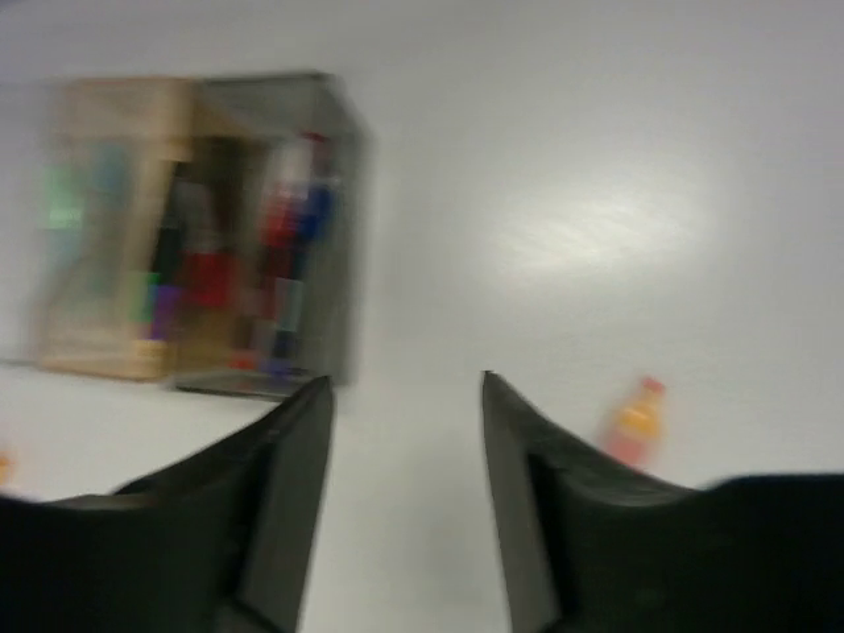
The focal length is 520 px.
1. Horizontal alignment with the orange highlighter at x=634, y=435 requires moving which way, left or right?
Right
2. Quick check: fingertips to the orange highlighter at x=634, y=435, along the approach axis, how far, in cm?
4.3 cm
